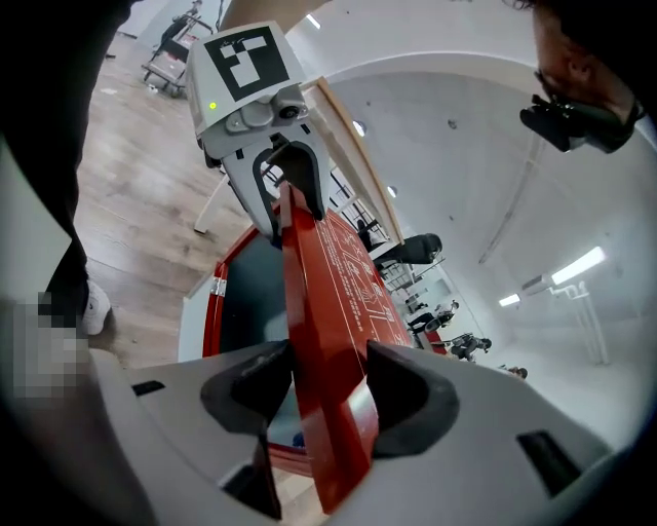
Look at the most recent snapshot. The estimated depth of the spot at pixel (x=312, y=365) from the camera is 86 millimetres.
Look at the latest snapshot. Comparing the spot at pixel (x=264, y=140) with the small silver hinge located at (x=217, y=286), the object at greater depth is the small silver hinge located at (x=217, y=286).
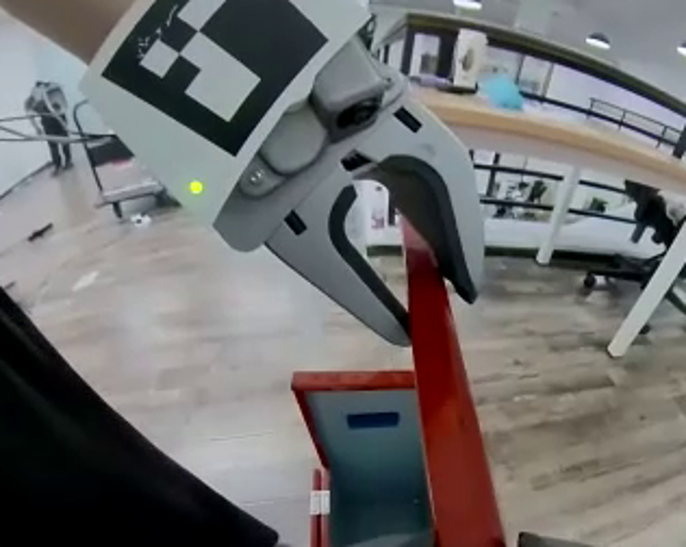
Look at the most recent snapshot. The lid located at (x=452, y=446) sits 110 millimetres from the camera.
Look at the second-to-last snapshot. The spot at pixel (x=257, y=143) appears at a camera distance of 117 millimetres.
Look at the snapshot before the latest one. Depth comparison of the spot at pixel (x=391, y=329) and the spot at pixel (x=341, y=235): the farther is the spot at pixel (x=341, y=235).
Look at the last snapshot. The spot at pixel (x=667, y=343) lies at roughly 983 millimetres from the camera.
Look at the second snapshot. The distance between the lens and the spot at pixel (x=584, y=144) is 557 millimetres.
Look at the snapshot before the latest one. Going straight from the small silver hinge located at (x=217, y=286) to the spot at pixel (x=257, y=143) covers 253 millimetres.
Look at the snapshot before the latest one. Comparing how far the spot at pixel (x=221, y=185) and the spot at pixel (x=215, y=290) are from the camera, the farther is the spot at pixel (x=221, y=185).
